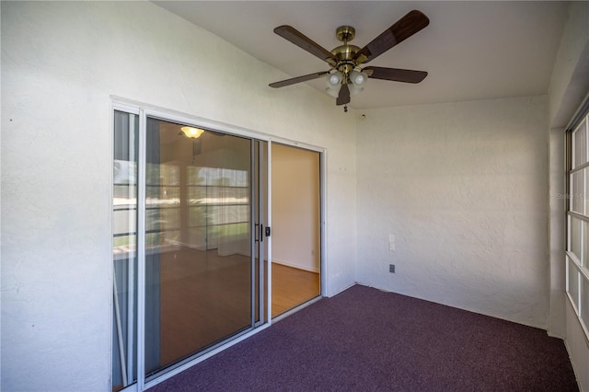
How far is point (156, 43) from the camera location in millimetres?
1935

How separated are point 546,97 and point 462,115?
793mm

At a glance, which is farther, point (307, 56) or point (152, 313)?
point (307, 56)

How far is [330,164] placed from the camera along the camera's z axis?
371cm

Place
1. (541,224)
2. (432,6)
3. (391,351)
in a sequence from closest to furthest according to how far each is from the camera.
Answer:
(432,6) < (391,351) < (541,224)

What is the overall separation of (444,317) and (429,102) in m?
2.68

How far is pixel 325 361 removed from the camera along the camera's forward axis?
89.5 inches

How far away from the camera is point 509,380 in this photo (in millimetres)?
2074

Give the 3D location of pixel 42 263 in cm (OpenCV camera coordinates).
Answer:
(-139, 37, 148)

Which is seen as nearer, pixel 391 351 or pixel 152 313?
pixel 152 313

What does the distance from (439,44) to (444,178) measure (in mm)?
1831

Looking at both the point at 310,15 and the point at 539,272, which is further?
the point at 539,272

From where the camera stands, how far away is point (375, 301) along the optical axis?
3.53m

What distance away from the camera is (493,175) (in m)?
3.21

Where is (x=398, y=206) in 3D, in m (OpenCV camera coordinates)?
(1.49, 0.15, 3.84)

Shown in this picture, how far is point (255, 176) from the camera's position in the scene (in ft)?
8.93

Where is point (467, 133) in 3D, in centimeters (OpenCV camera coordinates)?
(219, -78, 336)

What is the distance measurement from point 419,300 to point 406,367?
1.58m

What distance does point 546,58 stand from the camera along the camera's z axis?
232 centimetres

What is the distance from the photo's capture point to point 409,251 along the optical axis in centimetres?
374

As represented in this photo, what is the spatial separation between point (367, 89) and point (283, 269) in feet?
11.3

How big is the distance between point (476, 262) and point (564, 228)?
0.93 m

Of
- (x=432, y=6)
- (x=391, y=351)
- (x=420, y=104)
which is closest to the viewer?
(x=432, y=6)
